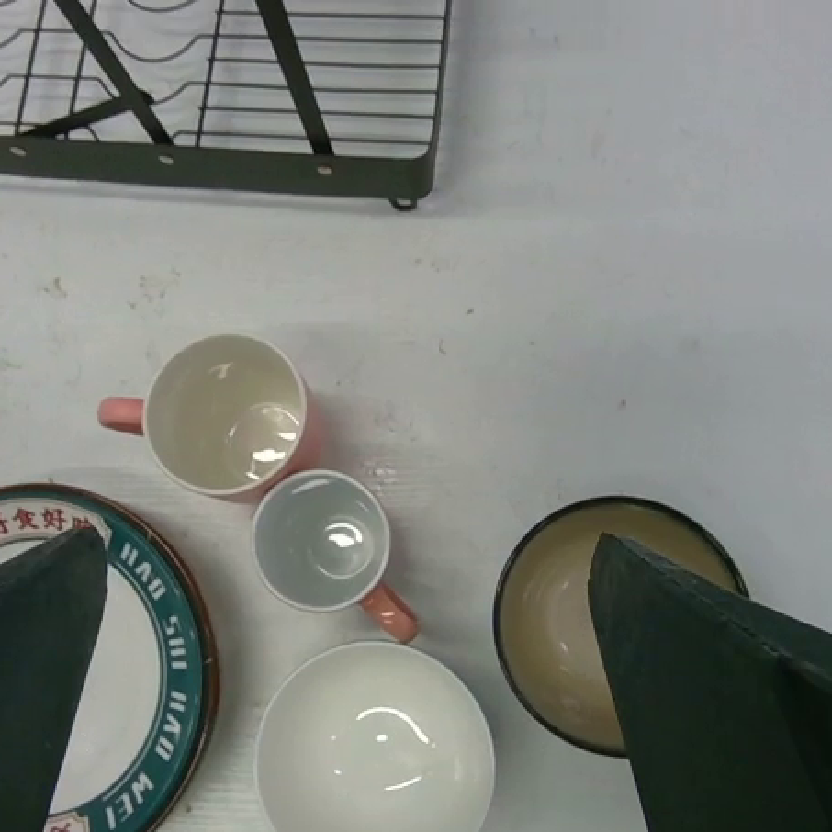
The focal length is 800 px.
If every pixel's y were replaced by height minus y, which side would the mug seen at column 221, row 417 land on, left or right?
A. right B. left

B.

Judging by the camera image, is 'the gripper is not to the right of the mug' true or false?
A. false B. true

A.

